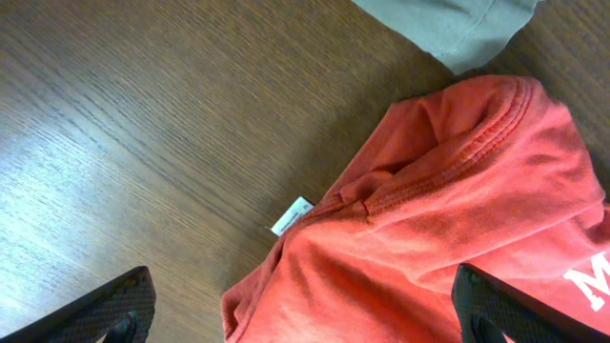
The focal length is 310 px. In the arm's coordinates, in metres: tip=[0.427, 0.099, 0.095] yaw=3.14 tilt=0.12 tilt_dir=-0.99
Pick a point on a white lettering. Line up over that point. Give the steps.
White lettering: pixel (581, 279)
Where the gripper would land: (316, 168)
Offset right in the picture ≈ 0.166 m
Offset up in the picture ≈ -0.063 m
Picture right, in the arm's axes = (cos(yaw), sin(yaw)) = (cos(3.14), sin(3.14)) = (-1.000, 0.002)
Picture up, in the arm's axes = (-sin(yaw), cos(yaw)) = (-0.002, -1.000)
Move = offset right · picture right + offset up · picture up = 0.166 · (-1.000, 0.002) + (-0.063) · (-0.002, -1.000) = (-0.166, 0.063) m
Target = tip + move = (0.427, 0.099) + (-0.166, 0.063) = (0.261, 0.162) m
Distance to move = √((-0.166)² + 0.063²) = 0.178 m
Lined up already (within 0.02 m)? 0.178 ≥ 0.02, so no
